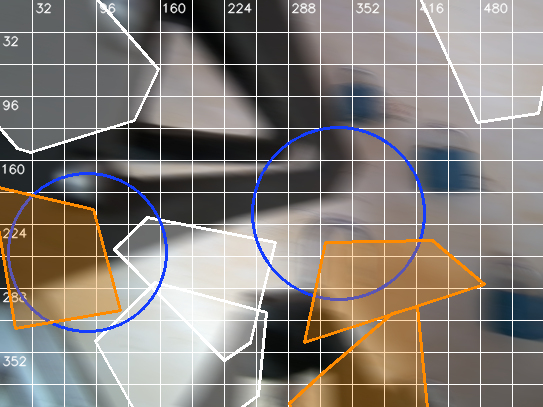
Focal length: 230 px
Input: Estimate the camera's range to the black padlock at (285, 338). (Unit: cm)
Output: approximately 8.4 cm
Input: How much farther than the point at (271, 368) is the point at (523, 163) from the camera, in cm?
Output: approximately 13.8 cm
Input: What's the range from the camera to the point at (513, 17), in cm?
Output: approximately 25.6 cm
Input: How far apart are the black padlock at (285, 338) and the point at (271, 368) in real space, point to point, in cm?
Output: approximately 1.2 cm
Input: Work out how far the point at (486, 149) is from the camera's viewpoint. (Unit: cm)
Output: approximately 22.9 cm
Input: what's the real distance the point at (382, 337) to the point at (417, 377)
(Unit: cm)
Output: approximately 4.1 cm
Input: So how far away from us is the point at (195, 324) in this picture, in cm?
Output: approximately 21.7 cm
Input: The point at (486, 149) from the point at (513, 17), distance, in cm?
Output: approximately 17.3 cm
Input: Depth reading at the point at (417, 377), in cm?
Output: approximately 19.6 cm
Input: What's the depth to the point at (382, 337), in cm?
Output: approximately 20.3 cm
